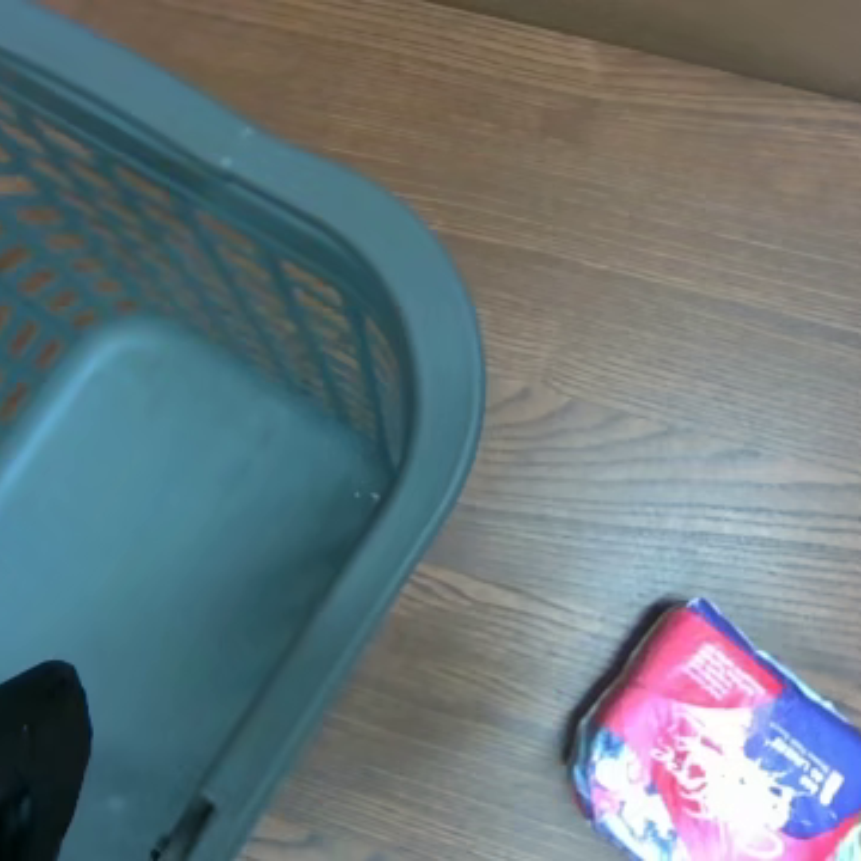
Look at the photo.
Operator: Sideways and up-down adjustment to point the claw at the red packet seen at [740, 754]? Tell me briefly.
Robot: Shift it 132 mm to the right and 244 mm down.
